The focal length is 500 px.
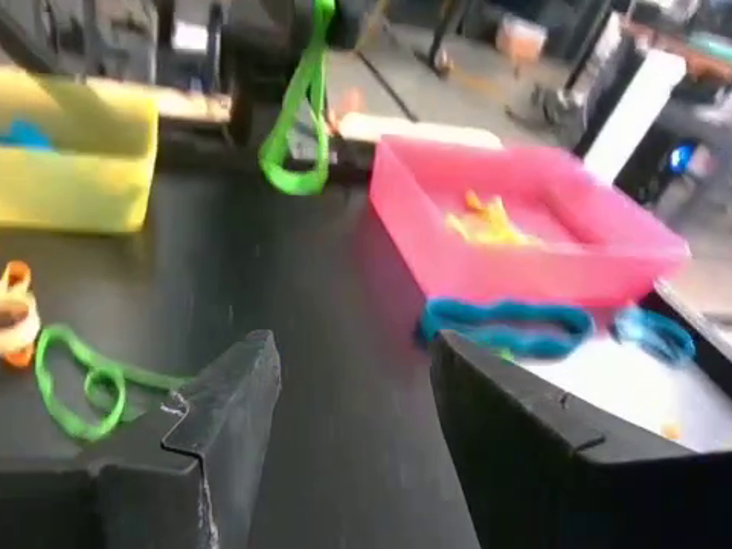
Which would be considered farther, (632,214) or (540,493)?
(632,214)

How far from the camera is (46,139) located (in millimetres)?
380

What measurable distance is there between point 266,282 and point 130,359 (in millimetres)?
118

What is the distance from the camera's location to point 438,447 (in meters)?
0.30

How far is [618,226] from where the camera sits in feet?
1.74

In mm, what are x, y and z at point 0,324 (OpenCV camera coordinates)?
(-210, 29, 264)

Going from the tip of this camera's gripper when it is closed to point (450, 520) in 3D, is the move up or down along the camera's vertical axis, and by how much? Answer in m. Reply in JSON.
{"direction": "down", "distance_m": 0.112}

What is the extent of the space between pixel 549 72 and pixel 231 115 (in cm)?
471.6

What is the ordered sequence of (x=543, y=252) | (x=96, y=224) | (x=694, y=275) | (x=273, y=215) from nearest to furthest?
(x=96, y=224)
(x=543, y=252)
(x=273, y=215)
(x=694, y=275)

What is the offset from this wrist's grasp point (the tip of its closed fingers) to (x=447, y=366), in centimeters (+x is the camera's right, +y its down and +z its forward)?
(1.6, 0.0, -1.2)

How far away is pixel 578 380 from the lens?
0.39 m

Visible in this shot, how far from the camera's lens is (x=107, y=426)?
0.24 meters

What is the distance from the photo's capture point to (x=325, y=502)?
252mm

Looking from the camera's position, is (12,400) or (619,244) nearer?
(12,400)

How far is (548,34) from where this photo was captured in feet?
14.69

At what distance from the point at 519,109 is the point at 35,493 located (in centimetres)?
426.4

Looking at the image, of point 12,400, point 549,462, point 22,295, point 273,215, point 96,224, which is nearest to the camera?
point 549,462

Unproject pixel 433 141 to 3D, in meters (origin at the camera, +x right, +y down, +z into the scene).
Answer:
(0.068, -0.138, 0.520)

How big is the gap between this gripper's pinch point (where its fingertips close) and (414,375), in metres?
0.24

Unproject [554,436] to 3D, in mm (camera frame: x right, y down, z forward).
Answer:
(24, 21, 66)

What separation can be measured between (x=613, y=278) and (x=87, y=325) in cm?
42.4

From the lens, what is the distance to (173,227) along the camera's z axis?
1.267 feet

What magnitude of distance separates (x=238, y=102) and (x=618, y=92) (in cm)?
162.1

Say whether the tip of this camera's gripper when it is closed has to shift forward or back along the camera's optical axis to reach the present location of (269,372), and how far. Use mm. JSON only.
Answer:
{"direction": "back", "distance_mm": 20}

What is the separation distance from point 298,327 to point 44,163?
0.657 ft

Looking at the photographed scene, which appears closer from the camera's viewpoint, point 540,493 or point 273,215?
point 540,493

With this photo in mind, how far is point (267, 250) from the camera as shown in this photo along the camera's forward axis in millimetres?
400
